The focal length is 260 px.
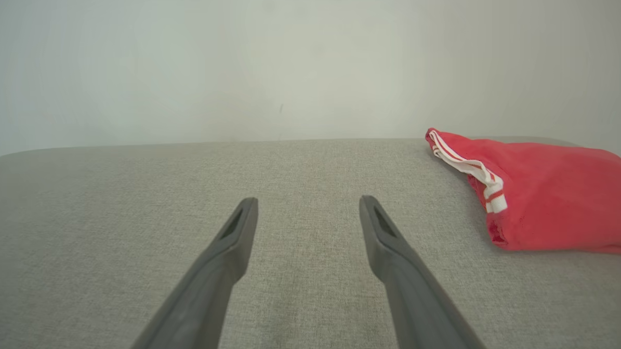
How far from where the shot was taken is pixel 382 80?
482mm

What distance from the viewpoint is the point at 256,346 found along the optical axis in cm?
14.1

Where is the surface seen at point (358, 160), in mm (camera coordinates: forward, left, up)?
(314, -59, 17)

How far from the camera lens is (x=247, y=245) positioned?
9.0 cm

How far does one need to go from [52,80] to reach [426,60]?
30.57 inches

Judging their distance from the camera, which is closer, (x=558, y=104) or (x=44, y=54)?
(x=558, y=104)

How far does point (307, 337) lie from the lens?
0.468 feet

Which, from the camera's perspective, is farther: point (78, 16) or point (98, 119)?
point (98, 119)

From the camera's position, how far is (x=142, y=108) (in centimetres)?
57.2

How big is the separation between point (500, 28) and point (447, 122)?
0.168 meters

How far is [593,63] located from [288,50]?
537mm

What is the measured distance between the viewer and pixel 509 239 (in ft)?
0.544

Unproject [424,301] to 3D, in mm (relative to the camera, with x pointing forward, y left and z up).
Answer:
(60, -29, -32)

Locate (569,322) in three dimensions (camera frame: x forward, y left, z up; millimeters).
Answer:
(136, -159, -90)

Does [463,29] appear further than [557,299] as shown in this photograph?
Yes

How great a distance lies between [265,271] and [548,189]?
23.2cm

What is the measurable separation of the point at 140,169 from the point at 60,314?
0.200 meters

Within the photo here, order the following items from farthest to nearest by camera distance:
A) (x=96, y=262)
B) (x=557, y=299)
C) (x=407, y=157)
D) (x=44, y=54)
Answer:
(x=44, y=54) → (x=407, y=157) → (x=96, y=262) → (x=557, y=299)

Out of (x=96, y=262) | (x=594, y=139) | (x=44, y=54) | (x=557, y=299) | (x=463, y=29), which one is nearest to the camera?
(x=557, y=299)

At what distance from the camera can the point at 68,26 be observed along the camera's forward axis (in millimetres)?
502

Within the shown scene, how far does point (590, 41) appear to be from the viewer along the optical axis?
1.322 ft

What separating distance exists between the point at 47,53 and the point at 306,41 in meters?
0.546

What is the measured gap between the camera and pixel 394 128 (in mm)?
523
